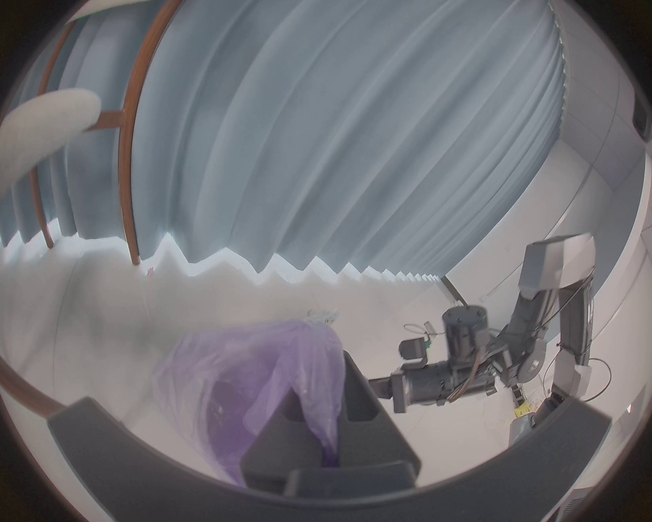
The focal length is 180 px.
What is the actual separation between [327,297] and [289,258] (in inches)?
8.82

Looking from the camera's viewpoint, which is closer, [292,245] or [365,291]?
[292,245]

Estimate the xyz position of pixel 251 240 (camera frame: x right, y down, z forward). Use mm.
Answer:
(-228, -67, 518)

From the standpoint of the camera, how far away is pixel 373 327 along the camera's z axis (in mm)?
743

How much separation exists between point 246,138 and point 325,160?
18.0 centimetres

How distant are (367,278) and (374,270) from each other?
14.2 centimetres

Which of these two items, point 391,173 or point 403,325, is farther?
point 403,325

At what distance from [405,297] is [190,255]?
1.202 metres

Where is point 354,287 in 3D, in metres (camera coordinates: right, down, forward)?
(0.145, 0.130, 0.880)

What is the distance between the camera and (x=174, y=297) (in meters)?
0.371

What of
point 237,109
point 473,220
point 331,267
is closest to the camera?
point 237,109

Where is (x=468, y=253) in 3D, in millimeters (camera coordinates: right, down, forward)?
(1831, -110, 1865)

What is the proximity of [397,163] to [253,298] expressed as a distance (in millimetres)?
668

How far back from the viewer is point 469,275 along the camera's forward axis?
6.118 ft

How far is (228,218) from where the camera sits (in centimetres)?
46.7

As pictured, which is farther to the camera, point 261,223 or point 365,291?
point 365,291

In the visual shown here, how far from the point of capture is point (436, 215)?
2.849 ft

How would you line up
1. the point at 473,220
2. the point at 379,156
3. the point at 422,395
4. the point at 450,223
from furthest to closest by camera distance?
the point at 473,220 → the point at 450,223 → the point at 379,156 → the point at 422,395

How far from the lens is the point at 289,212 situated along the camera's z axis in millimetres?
439

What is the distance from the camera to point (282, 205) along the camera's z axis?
43.6 centimetres

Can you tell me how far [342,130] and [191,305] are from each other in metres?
0.562

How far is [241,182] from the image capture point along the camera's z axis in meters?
0.410

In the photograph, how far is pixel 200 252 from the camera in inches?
17.57
